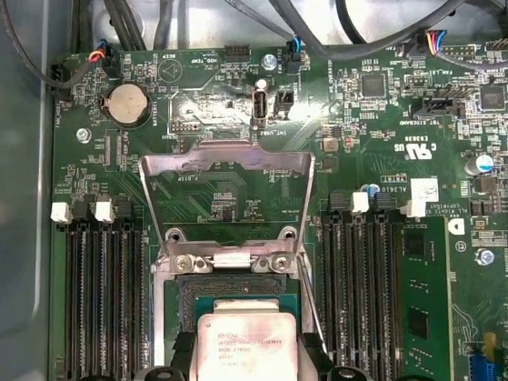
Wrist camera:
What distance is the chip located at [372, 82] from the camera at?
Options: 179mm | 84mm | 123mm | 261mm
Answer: 179mm
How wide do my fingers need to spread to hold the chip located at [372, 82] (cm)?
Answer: 1.1cm.
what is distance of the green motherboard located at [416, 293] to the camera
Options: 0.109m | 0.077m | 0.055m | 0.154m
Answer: 0.154m
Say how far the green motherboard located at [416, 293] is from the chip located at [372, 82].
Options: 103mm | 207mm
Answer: 103mm
